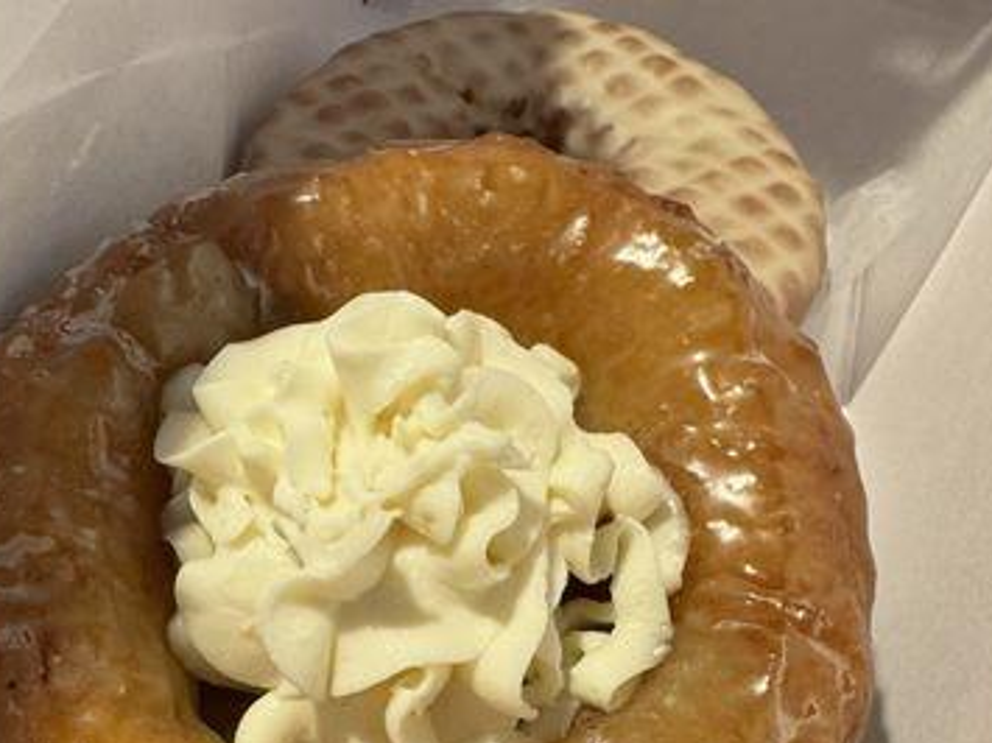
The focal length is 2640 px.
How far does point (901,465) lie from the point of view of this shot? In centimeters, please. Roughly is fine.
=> 33 cm
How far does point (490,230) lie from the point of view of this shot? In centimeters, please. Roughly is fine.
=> 28 cm
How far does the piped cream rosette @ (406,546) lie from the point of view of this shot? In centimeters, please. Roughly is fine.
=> 25 cm
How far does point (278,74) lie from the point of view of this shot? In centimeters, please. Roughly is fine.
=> 32 cm
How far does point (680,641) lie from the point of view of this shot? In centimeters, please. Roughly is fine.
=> 26 cm
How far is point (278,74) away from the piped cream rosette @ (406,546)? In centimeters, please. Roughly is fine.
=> 10 cm
